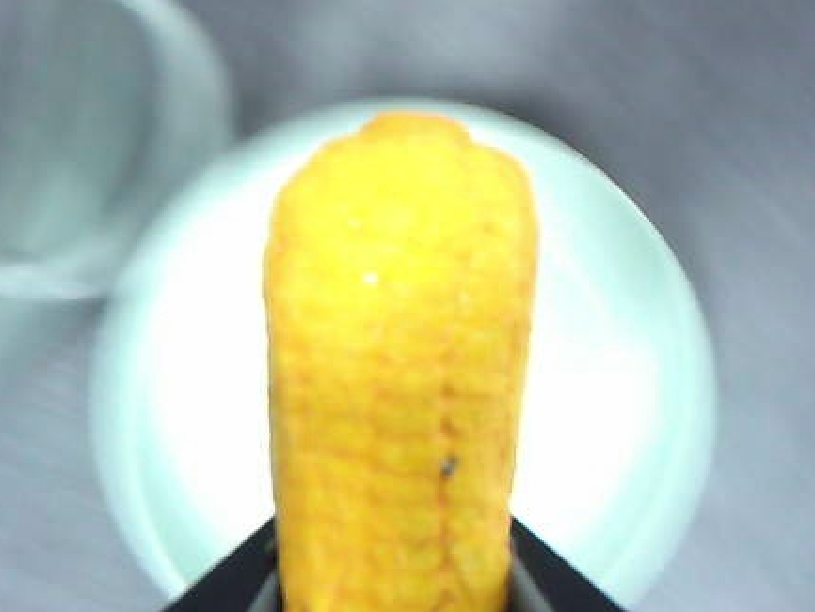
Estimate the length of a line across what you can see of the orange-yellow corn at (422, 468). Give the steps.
True size ≈ 2.9 cm
Opposite edges: (273, 468), (512, 468)
Size in the image = 512 − 273 = 239 px
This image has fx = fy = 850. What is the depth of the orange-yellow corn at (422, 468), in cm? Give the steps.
Depth = focal length × true size / size in the image = 850 × 2.9 / 239 = 10.3 cm
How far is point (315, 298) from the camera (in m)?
0.096
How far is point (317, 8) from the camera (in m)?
0.282
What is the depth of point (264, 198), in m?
0.274
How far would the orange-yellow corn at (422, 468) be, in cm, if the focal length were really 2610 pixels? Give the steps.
Depth = focal length × true size / size in the image = 2610 × 2.9 / 239 = 31.7 cm
